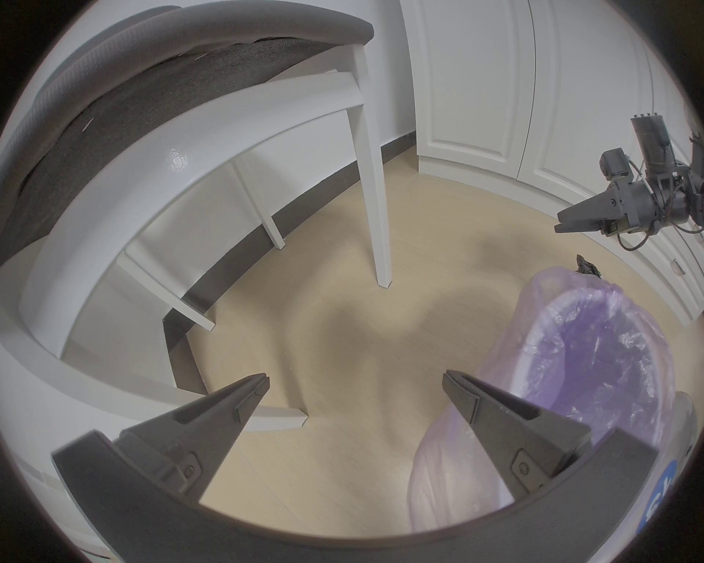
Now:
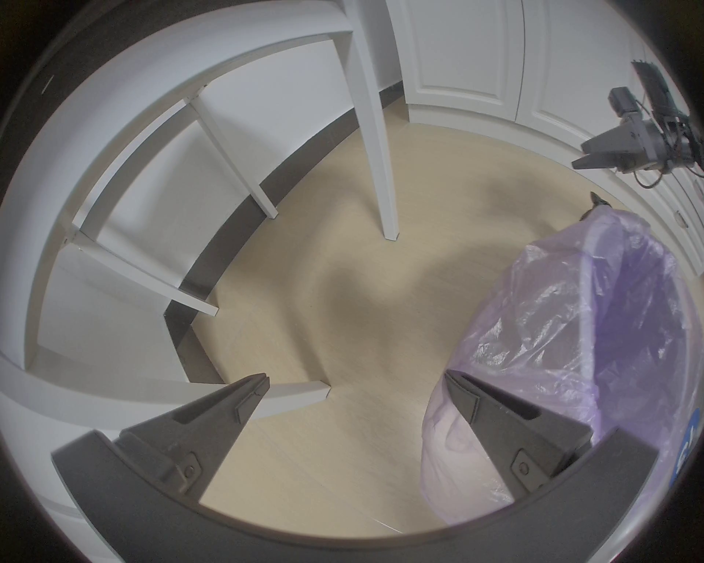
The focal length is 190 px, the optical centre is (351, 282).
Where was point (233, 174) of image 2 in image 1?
[249, 203]
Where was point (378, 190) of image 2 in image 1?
[374, 243]
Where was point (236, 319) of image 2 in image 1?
[230, 338]
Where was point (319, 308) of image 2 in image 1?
[308, 342]
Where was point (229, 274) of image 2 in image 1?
[231, 294]
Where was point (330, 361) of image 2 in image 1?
[311, 393]
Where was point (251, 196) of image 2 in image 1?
[262, 225]
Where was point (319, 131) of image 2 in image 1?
[334, 173]
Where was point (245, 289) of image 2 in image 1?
[243, 311]
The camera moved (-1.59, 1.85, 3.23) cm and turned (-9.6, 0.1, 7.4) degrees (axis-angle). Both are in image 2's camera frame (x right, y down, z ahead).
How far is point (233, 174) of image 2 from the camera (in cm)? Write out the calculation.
Same point in image 1: (249, 203)
Lens distortion: too large to triangulate
Estimated depth ~ 40.9 cm
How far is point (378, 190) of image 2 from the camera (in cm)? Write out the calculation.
Same point in image 1: (374, 243)
Lens distortion: too large to triangulate
Estimated depth ~ 28.2 cm
